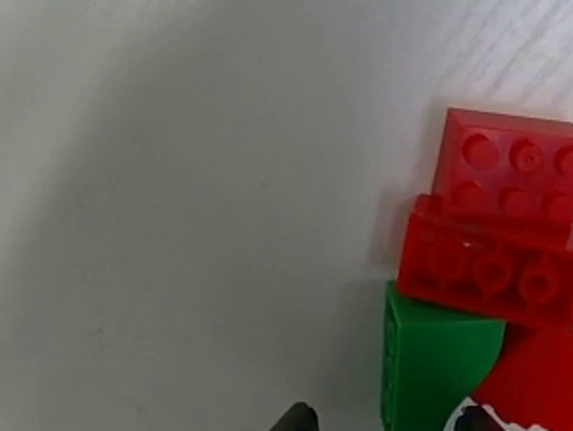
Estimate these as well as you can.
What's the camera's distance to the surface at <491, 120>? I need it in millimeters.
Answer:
Estimated at 122 millimeters.
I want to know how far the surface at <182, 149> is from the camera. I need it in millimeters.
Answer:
Close to 128 millimeters.
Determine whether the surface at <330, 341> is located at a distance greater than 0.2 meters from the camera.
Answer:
no
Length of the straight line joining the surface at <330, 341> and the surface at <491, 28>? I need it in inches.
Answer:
About 2.5 inches apart.
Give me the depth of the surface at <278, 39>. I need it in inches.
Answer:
Close to 4.8 inches.
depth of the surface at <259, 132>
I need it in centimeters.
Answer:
Roughly 12.7 centimeters from the viewpoint.
